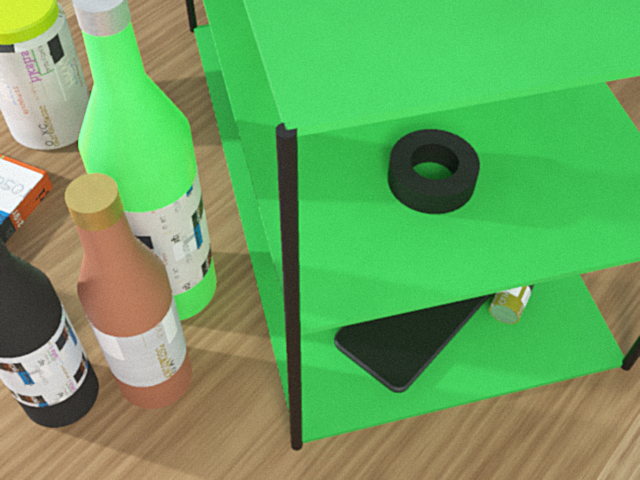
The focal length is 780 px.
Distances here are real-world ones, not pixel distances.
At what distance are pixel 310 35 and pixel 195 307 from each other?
0.353 metres

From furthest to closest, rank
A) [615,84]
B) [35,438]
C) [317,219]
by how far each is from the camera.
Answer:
1. [615,84]
2. [35,438]
3. [317,219]

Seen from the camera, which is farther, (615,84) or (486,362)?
(615,84)

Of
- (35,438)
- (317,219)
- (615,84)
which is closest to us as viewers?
(317,219)

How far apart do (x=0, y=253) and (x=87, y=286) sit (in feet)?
0.190

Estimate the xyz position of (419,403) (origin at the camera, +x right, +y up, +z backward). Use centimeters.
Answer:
(7.9, -12.9, -61.7)

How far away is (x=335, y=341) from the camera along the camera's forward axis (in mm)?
640

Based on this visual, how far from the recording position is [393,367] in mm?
626

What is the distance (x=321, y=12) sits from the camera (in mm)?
369

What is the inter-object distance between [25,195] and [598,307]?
0.523 metres

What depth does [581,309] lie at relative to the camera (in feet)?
2.197

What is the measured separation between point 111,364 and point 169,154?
0.165 metres

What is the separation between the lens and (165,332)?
54.5 cm

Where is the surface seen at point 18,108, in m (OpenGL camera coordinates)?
(-0.281, 0.123, -0.727)

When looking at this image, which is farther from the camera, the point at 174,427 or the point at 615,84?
the point at 615,84

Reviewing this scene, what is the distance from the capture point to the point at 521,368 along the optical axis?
63.6cm

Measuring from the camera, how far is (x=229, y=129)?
792 mm

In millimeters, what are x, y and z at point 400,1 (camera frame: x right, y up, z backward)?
(39, 115, -374)

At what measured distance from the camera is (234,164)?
764 millimetres

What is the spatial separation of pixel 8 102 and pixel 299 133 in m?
0.495

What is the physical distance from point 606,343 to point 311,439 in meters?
0.260

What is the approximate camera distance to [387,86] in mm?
339

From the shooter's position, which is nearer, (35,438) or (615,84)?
(35,438)
